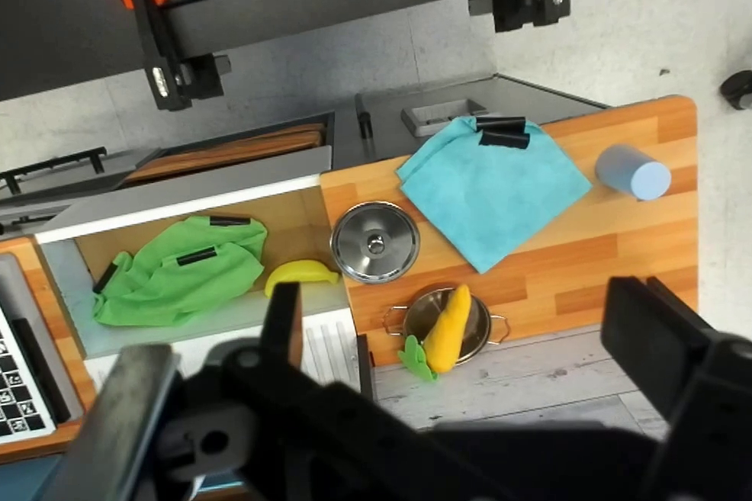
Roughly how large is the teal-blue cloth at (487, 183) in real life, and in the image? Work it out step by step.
Physical span ≈ 15.0 cm
Opposite edges: (437, 227), (545, 133)
Span in pixels = sqrt((545 - 437)^2 + (227 - 133)^2) = 143 px
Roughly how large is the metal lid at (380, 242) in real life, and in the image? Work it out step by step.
Physical span ≈ 9.8 cm
Opposite edges: (331, 242), (419, 242)
Span in pixels = 419 - 331 = 88 px
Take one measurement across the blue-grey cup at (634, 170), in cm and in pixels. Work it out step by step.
Physical span ≈ 4.1 cm
Opposite edges: (624, 191), (643, 153)
Span in pixels = sqrt((643 - 624)^2 + (191 - 153)^2) = 42 px
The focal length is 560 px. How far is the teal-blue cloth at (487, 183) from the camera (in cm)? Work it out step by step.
Distance = focal length * physical span / span in pixels = 560 * 15.0 / 143 = 58.7 cm
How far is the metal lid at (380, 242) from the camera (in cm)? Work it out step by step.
Distance = focal length * physical span / span in pixels = 560 * 9.8 / 88 = 62.4 cm
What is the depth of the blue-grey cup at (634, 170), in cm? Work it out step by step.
Distance = focal length * physical span / span in pixels = 560 * 4.1 / 42 = 54.7 cm
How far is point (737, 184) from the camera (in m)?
1.211
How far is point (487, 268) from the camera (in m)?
0.628
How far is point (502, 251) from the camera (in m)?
0.622
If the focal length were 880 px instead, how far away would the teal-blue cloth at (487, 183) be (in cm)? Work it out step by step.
Distance = focal length * physical span / span in pixels = 880 * 15.0 / 143 = 92.3 cm
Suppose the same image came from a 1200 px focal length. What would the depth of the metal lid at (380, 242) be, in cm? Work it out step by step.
Distance = focal length * physical span / span in pixels = 1200 * 9.8 / 88 = 133.6 cm
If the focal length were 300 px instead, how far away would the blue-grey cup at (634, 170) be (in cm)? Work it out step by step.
Distance = focal length * physical span / span in pixels = 300 * 4.1 / 42 = 29.3 cm
